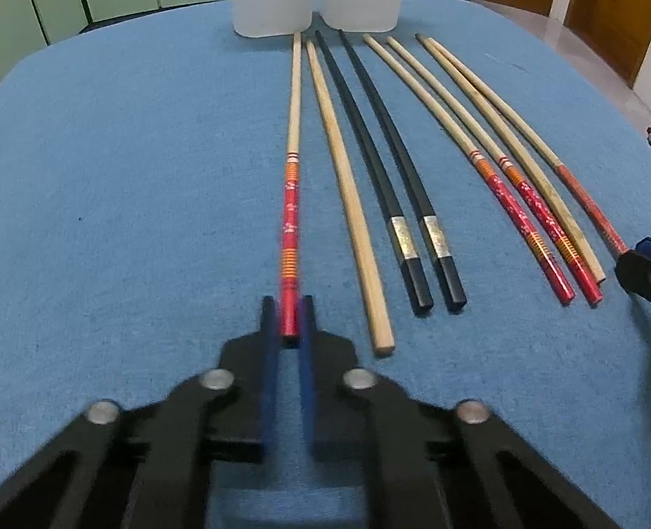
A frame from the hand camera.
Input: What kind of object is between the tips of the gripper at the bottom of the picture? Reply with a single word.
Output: Chopstick
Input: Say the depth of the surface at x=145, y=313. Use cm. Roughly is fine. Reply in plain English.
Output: The depth is 13 cm.
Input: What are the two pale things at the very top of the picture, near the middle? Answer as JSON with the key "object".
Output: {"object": "white containers"}
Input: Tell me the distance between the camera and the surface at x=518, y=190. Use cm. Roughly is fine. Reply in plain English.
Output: Roughly 17 cm.
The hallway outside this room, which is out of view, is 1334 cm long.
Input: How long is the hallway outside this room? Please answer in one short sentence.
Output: The hallway is 1334 cm long.
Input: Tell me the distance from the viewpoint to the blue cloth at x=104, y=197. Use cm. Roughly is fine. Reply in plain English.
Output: Roughly 16 cm from the viewpoint.
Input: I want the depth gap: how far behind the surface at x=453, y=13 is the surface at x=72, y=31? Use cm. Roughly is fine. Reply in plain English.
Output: That's about 103 cm.
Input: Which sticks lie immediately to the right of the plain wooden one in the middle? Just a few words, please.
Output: Two black chopsticks
